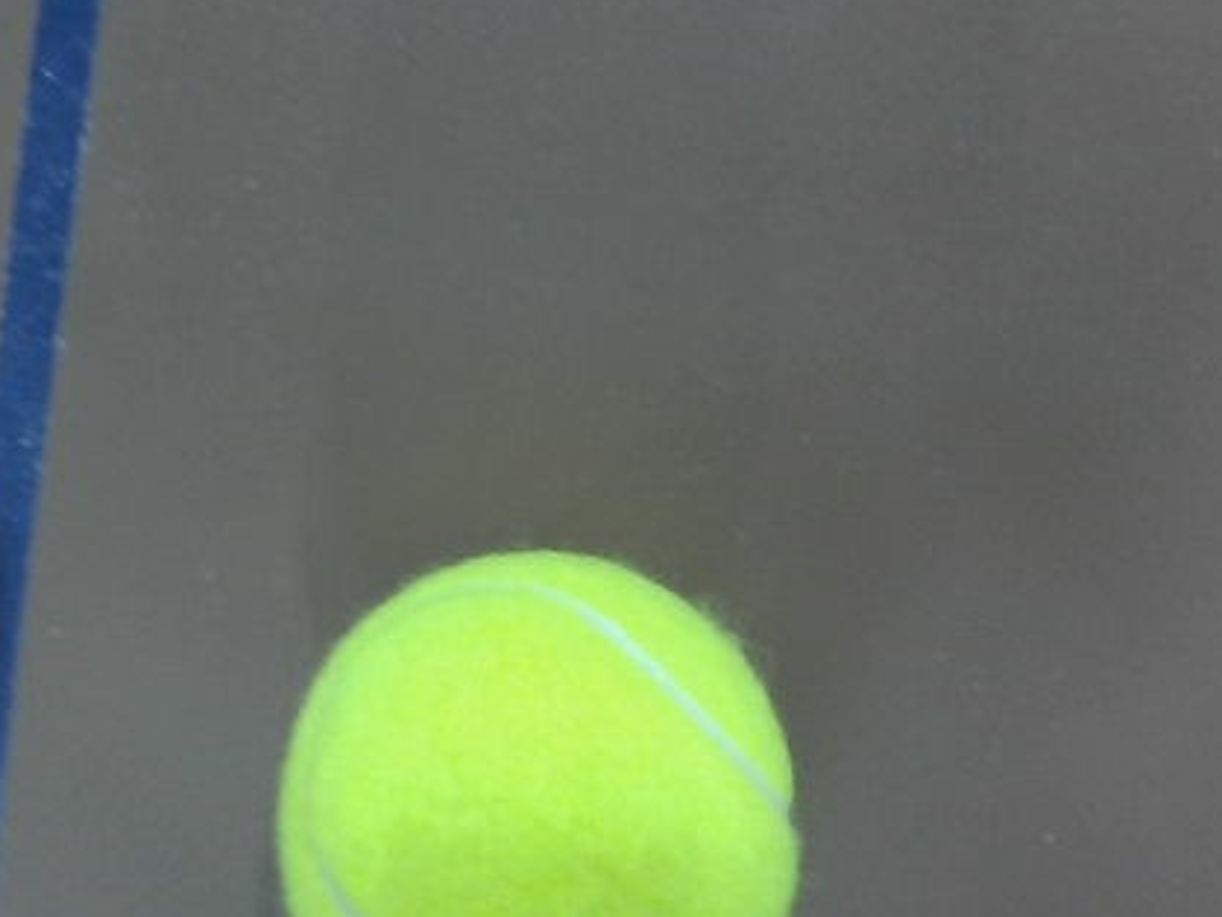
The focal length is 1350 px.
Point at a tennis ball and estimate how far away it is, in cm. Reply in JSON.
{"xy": [537, 792], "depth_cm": 16.4}
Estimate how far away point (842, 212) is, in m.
0.199
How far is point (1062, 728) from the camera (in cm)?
20.7
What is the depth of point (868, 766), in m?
0.208
